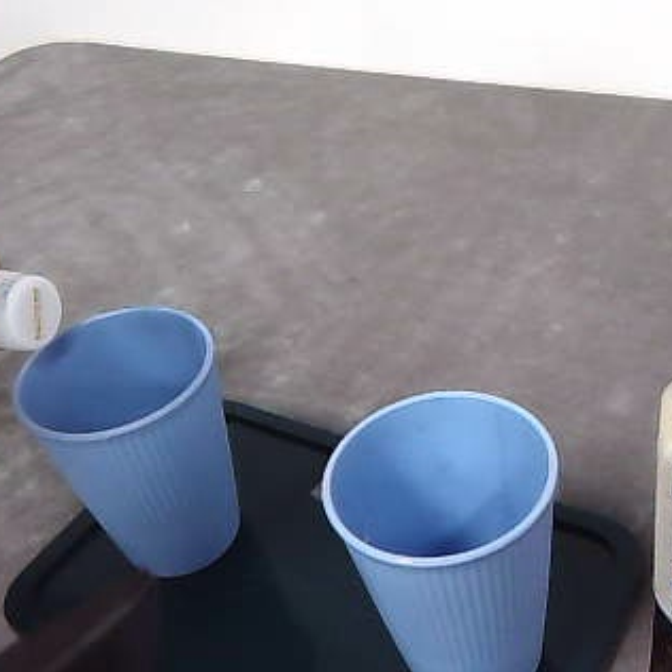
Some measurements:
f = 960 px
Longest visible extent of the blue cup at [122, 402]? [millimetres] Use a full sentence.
Along its longest axis, the blue cup at [122, 402] measures 118 mm.
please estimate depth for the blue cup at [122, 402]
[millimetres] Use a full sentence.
The depth of the blue cup at [122, 402] is 443 mm.
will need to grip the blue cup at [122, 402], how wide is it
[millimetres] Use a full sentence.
The physical width of the blue cup at [122, 402] comes out to 73 mm.
